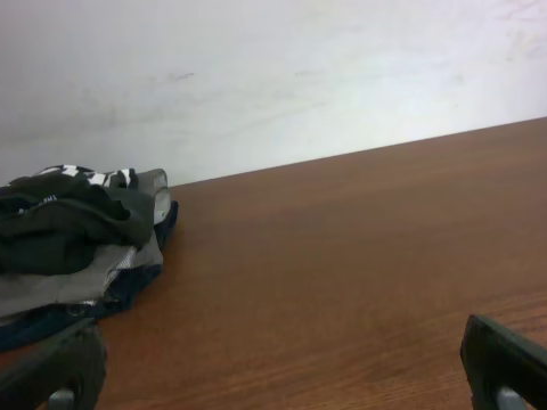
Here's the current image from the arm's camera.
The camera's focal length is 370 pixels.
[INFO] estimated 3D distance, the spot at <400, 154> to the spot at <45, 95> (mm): 547
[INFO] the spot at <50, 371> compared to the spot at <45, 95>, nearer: spot at <50, 371>
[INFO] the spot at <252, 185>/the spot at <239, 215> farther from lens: spot at <252, 185>
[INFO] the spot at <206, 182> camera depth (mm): 613
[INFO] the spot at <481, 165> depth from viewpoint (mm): 531
